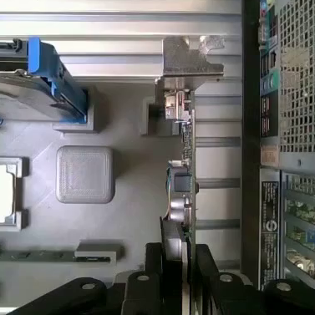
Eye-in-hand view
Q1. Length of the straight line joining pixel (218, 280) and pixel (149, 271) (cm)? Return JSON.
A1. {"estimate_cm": 2.4}

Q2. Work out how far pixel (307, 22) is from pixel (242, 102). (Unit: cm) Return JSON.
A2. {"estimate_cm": 9.5}

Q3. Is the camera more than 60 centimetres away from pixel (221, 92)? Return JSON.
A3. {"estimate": false}

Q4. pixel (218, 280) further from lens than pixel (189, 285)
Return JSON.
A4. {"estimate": false}

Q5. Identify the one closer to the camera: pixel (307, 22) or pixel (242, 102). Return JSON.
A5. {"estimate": "pixel (307, 22)"}

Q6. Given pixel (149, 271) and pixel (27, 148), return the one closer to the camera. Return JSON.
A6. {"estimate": "pixel (149, 271)"}

